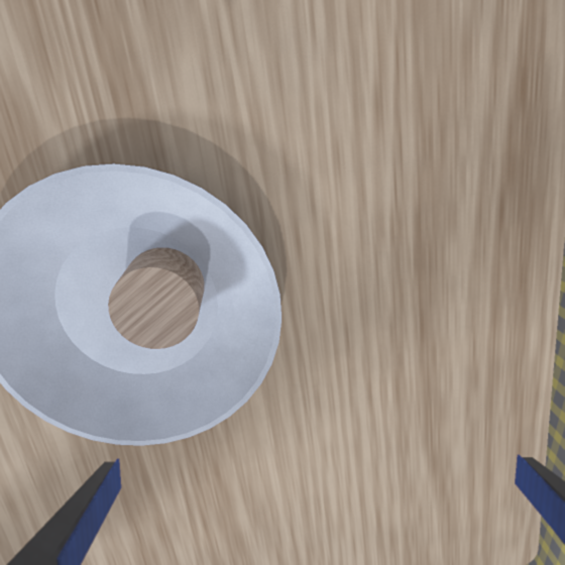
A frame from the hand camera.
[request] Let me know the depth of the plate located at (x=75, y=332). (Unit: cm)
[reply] 25.9
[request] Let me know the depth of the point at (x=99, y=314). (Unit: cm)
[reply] 25.7
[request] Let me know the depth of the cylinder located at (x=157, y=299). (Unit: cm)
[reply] 22.2
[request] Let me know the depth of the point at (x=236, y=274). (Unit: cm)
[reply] 24.6
